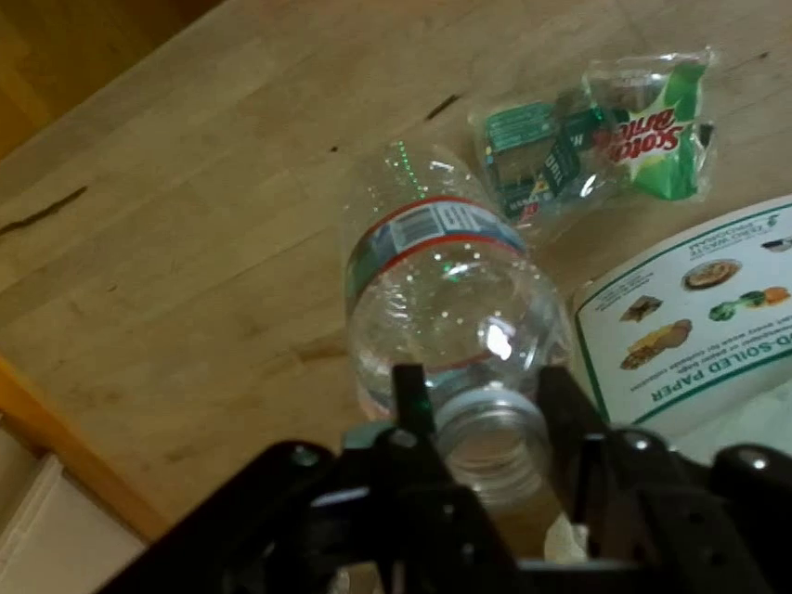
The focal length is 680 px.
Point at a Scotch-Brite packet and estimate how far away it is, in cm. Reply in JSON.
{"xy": [647, 86], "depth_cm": 35.2}
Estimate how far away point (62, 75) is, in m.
1.28
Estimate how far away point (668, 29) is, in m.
0.35
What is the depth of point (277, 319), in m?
0.48
